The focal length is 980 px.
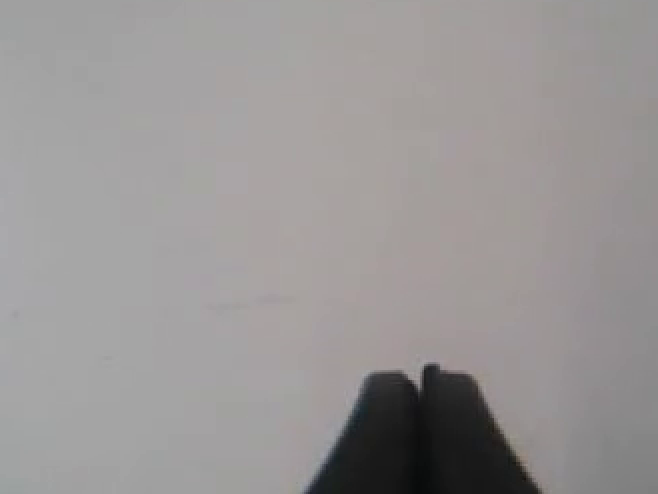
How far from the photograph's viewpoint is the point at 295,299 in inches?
11.07

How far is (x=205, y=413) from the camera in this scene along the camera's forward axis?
26.0 centimetres

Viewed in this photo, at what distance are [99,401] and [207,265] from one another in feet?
0.16

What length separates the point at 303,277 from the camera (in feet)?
0.94

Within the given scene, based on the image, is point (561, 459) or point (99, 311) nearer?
point (561, 459)

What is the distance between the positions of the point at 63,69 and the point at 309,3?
0.307 feet

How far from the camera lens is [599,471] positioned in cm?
23.9

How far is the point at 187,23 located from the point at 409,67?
3.49 inches

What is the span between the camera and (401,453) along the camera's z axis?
95 millimetres

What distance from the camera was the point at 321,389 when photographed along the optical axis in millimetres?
261

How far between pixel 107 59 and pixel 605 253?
0.19 m

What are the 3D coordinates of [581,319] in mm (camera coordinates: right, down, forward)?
(69, 20, 268)

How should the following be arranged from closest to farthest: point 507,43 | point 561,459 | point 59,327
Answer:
point 561,459, point 59,327, point 507,43

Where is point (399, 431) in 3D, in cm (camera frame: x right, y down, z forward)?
(0.7, 1.8, 10.0)

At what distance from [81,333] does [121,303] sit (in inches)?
0.53

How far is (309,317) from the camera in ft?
0.91

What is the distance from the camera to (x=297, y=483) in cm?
24.5

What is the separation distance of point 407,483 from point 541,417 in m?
0.17

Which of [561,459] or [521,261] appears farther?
[521,261]

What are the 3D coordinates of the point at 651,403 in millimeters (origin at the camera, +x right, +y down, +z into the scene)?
(82, 40, 249)

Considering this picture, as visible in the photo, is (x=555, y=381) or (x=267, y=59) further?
(x=267, y=59)

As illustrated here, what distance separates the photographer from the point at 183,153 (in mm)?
325

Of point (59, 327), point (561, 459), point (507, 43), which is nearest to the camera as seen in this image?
point (561, 459)
